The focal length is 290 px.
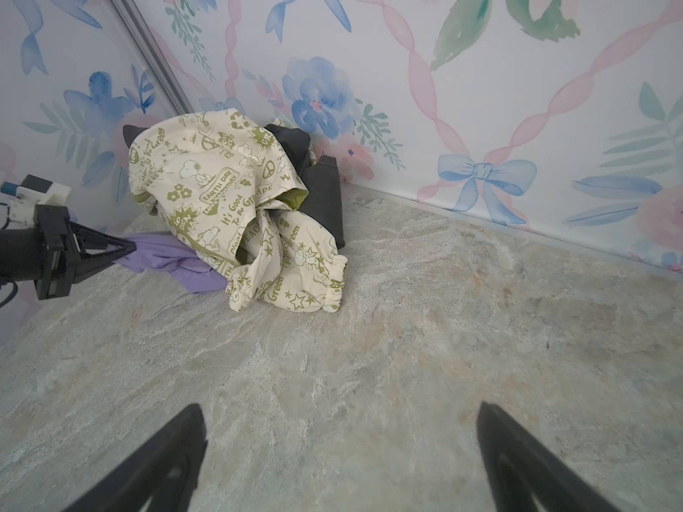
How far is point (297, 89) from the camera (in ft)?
1.696

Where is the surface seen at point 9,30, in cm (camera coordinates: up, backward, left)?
(33.5, -45.0, 52.2)

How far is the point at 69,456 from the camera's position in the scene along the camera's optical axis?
1.274ft

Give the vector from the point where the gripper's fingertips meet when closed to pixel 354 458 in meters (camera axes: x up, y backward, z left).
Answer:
(-0.174, -0.244, -0.017)

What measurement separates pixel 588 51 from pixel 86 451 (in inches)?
29.99

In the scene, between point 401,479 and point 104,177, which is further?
point 104,177

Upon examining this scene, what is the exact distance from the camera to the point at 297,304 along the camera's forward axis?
0.450 meters

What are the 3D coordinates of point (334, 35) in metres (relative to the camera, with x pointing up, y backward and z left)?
(0.302, -0.419, 0.010)

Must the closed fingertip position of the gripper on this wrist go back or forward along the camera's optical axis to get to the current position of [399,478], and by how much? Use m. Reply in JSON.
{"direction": "forward", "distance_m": 0.227}

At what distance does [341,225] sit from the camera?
48.3 cm

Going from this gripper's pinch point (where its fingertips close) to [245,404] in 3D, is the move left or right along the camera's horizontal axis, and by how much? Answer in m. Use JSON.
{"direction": "left", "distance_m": 0.130}

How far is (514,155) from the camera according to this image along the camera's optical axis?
1.367ft

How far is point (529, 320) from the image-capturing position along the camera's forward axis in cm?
39.3

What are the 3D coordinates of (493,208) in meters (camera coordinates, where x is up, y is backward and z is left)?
(0.077, -0.496, -0.263)

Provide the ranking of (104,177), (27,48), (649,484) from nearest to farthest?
(649,484) < (27,48) < (104,177)

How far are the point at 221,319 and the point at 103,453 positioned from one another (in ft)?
0.698

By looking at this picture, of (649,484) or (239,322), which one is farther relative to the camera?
(239,322)

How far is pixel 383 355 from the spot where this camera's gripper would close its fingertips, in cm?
31.8

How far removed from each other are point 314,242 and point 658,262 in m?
0.511

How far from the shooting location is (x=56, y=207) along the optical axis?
346 millimetres

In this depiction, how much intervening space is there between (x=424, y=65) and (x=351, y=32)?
112 mm

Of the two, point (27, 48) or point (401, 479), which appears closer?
point (401, 479)

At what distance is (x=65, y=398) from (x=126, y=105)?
0.542 meters

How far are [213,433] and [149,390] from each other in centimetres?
12.7

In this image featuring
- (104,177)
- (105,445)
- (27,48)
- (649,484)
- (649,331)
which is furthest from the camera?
(104,177)

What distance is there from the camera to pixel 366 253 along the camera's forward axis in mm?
496

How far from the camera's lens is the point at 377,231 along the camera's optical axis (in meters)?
0.517
